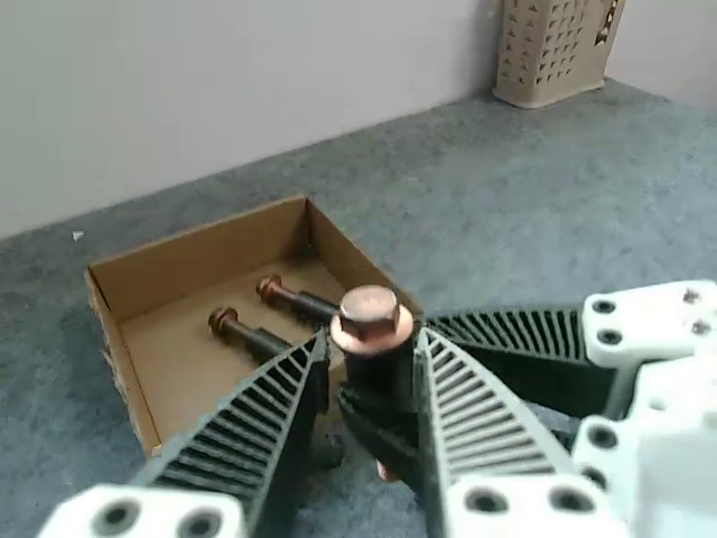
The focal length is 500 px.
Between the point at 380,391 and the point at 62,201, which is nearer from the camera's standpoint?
the point at 380,391

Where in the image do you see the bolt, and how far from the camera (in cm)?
(370, 317), 12.6 cm

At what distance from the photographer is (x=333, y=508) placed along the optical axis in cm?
24.9

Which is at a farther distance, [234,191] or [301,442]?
[234,191]

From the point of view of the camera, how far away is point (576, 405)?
13.2 cm

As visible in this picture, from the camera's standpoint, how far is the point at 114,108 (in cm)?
41.2

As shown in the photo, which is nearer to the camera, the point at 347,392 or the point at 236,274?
the point at 347,392

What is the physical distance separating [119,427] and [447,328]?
0.741ft

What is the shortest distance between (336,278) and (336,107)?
232mm

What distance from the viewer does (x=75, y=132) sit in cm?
40.6

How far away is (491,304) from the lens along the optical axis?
35.2 cm

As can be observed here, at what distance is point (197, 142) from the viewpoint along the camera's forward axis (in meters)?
0.466

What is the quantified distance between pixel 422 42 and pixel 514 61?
0.404ft

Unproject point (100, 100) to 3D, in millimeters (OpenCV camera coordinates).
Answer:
(-204, -134, 403)

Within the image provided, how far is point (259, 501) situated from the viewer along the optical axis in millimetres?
79

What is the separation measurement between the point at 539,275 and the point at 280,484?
0.323m

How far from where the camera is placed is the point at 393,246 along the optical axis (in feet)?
1.330

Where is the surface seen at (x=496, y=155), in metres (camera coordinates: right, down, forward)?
(0.140, -0.115, 0.511)
